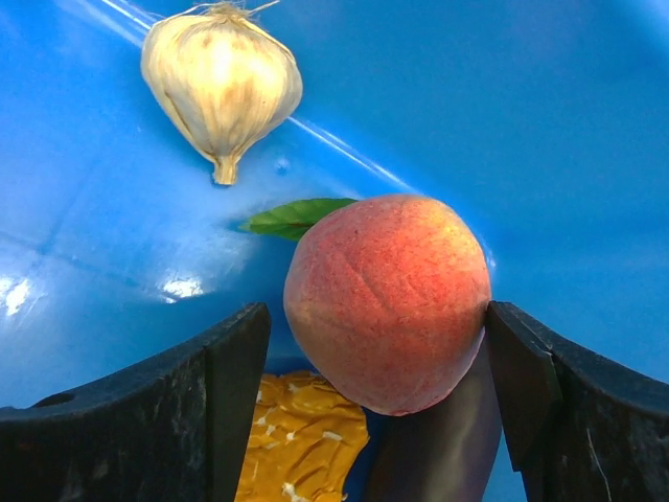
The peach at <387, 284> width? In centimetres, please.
Looks like 6.6 centimetres.
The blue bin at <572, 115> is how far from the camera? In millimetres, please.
Somewhere near 148 millimetres.
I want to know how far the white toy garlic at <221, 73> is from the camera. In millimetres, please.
131 millimetres or so.
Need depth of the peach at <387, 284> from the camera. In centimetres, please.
Somewhere near 12.9 centimetres.
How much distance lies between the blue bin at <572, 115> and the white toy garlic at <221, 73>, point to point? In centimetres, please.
approx 11.0 centimetres
